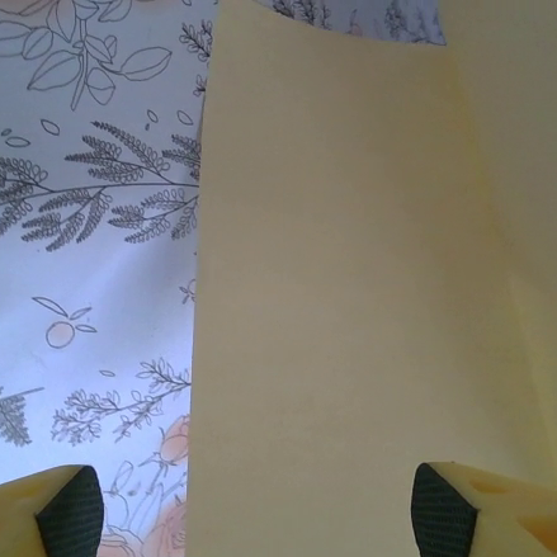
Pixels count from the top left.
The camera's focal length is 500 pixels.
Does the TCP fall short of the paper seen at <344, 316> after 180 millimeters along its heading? No
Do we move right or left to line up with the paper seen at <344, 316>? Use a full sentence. The paper seen at <344, 316> lies to the gripper's right.
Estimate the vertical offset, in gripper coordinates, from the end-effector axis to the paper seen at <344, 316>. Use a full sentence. For the arm to point straight at the paper seen at <344, 316>, its up/down shift in the gripper's frame is 21 millimeters down.
